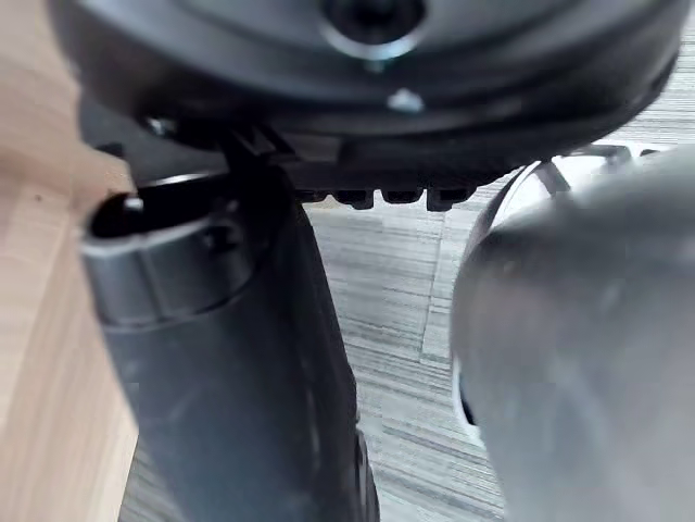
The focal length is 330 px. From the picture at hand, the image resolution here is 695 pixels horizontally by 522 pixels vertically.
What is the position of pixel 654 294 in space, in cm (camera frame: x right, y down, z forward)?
(6.9, 0.6, 7.5)

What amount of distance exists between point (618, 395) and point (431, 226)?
0.559 meters

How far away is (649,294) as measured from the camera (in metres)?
0.076

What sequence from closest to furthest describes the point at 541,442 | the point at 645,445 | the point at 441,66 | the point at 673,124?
the point at 441,66 < the point at 645,445 < the point at 541,442 < the point at 673,124

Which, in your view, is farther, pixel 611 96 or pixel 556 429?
pixel 556 429

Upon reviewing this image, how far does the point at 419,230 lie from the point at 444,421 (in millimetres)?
340

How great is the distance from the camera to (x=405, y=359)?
1.965 feet

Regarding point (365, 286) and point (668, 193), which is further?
point (365, 286)

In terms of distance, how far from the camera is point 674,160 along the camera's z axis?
0.253 feet

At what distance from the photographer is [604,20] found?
39mm

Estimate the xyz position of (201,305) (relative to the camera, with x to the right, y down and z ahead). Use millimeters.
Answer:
(-17, 4, 37)

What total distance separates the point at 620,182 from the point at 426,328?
53.7cm

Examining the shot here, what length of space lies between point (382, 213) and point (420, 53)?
617 millimetres

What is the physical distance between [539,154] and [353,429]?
6.6 centimetres

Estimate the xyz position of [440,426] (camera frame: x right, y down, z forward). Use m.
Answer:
(0.147, 0.273, 0.564)

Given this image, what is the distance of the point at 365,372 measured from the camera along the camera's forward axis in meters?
0.619

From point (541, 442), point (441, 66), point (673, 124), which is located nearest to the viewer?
point (441, 66)

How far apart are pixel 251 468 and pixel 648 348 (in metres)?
0.084

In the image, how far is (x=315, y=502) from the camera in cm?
5.6

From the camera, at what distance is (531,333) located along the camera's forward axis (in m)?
0.097

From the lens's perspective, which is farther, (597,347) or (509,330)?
(509,330)

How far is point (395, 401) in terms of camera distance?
593mm

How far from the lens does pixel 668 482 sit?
2.50 inches
